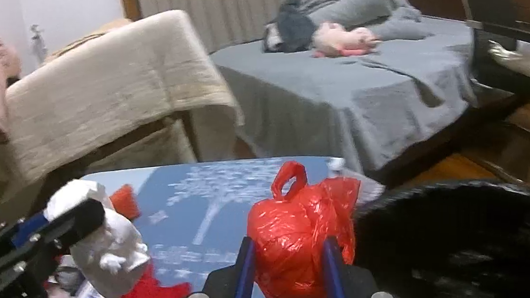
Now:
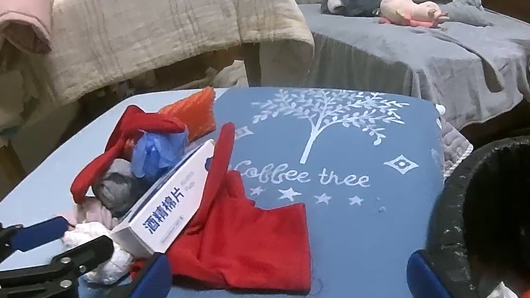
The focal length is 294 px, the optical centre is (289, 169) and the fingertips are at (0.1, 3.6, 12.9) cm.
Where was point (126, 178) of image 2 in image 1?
[73, 268]
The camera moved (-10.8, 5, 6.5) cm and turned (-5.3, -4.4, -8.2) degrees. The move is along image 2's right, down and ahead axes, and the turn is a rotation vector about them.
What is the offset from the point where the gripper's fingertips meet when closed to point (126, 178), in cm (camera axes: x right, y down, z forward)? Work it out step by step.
Match in image 1: (73, 268)
Lens distortion: too large to triangulate
Estimated depth ≈ 23.5 cm
Right of the camera ≈ -14.7 cm
Down from the camera ≈ 0.7 cm
Offset = (right, down, depth) - fingertips = (-14.7, 0.7, 23.5) - (0.1, 3.6, 12.9) = (-14.8, -2.9, 10.6) cm
Between the fingers? no
